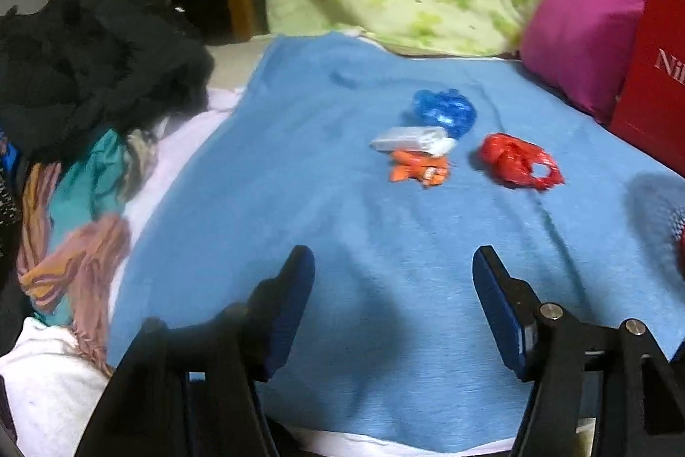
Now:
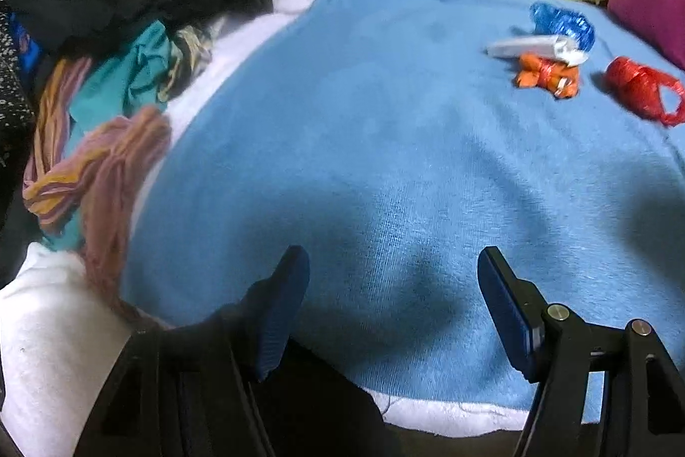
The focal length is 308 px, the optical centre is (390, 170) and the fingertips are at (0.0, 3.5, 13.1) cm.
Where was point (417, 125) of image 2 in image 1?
[302, 227]
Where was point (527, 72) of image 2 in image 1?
[400, 165]
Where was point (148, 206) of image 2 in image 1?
[121, 294]
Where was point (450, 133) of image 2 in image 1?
[321, 235]
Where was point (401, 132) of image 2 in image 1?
[290, 233]
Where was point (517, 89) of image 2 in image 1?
[391, 183]
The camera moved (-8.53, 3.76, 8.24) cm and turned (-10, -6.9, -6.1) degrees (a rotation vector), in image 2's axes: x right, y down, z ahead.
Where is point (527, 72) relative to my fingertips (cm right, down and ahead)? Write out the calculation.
In image 1: (400, 165)
Lens distortion: too large to triangulate
Depth by eye ≈ 30.0 cm
Right of the camera ≈ 15.0 cm
Down from the camera ≈ -10.8 cm
From the fingertips = (right, down, depth) − fingertips = (15.0, -10.8, 30.0) − (0.0, 3.5, 13.1) = (15.0, -14.3, 16.9) cm
Between the fingers? no
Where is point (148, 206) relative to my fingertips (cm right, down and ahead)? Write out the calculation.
In image 1: (121, 294)
Lens distortion: too large to triangulate
Depth by eye ≈ 22.7 cm
Right of the camera ≈ -23.3 cm
Down from the camera ≈ 3.4 cm
From the fingertips = (right, down, depth) − fingertips = (-23.3, 3.4, 22.7) − (0.0, 3.5, 13.1) = (-23.3, -0.1, 9.6) cm
Between the fingers? no
